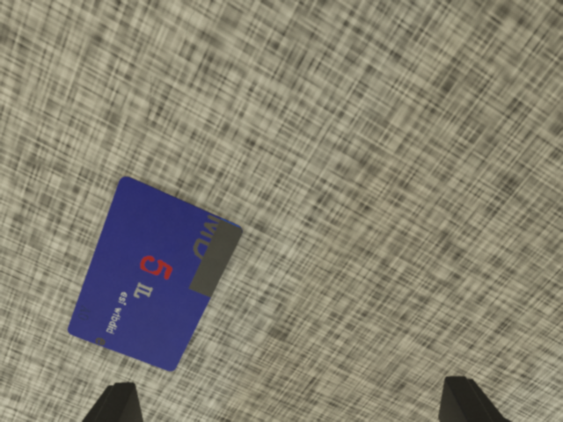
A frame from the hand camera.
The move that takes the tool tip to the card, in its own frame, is 6.0 cm left, 0.5 cm up and 6.2 cm forward.
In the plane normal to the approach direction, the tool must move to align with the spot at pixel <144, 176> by 5.7 cm left and 4.9 cm up.
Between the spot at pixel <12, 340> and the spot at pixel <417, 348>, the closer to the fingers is the spot at pixel <417, 348>.
